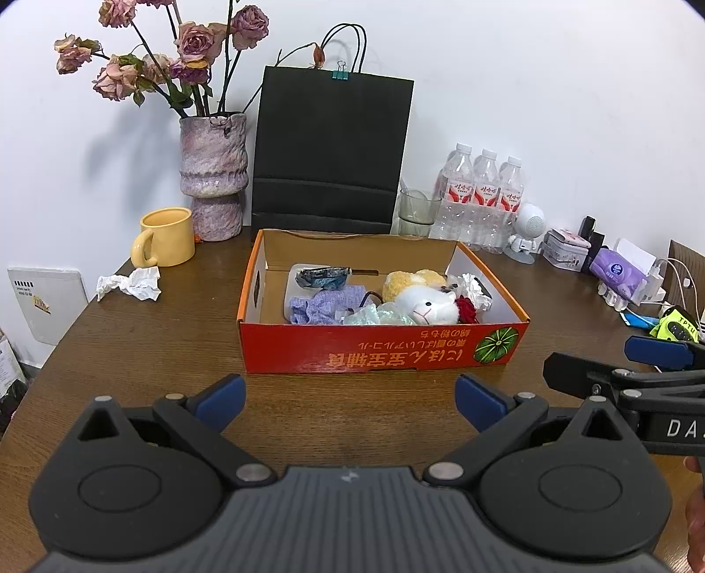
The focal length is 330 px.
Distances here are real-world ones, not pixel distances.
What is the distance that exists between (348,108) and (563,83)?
0.526 meters

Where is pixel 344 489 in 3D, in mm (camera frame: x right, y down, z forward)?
(-1, 36, 54)

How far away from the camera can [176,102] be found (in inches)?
16.56

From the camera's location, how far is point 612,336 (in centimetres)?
47.2

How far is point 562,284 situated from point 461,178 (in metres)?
0.326

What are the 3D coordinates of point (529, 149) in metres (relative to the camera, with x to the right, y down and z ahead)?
(0.408, -0.332, 0.616)

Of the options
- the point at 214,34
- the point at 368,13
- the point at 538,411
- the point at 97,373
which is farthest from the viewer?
the point at 368,13

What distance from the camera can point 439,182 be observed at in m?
0.657

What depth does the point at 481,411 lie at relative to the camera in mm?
111

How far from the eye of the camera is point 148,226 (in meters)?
0.450

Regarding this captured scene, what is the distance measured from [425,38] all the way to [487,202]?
14.40 inches

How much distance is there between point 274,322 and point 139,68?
47.0 cm

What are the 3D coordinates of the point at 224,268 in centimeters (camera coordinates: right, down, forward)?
(-20.6, -4.5, 51.2)

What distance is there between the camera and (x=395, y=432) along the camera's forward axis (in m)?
0.294

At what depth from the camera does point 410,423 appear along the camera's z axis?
30.4 centimetres

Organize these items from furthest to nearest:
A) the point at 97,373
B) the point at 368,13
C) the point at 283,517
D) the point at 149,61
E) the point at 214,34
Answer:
1. the point at 368,13
2. the point at 149,61
3. the point at 214,34
4. the point at 97,373
5. the point at 283,517

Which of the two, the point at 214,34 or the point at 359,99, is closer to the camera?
the point at 214,34

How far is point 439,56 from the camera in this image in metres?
0.507

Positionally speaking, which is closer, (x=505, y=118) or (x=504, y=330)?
(x=504, y=330)

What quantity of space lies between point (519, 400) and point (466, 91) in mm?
665

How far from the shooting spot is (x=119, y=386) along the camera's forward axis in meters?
0.284

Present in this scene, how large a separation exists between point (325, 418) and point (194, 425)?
24.0 centimetres

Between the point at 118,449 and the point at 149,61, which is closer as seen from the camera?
the point at 118,449
